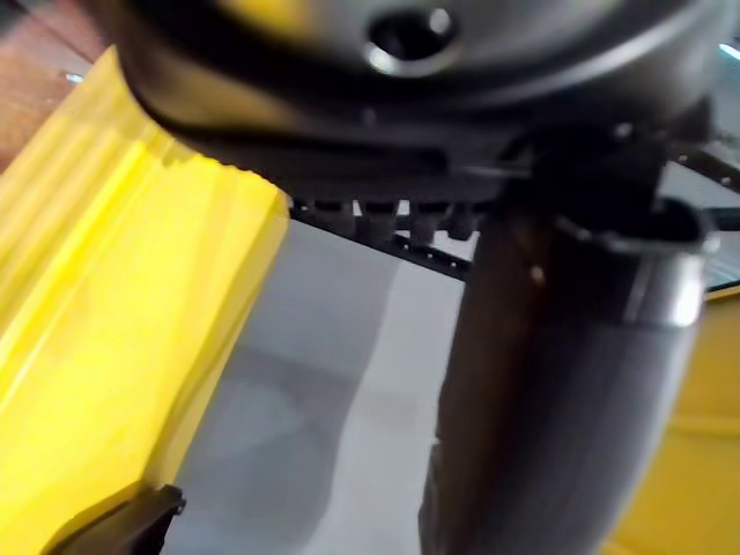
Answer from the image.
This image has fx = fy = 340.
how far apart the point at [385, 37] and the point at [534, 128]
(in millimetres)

Approximately 23 mm

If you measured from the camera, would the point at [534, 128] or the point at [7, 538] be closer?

The point at [534, 128]

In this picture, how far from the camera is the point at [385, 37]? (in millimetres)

Approximately 43 mm

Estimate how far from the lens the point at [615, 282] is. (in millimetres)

Approximately 44 mm

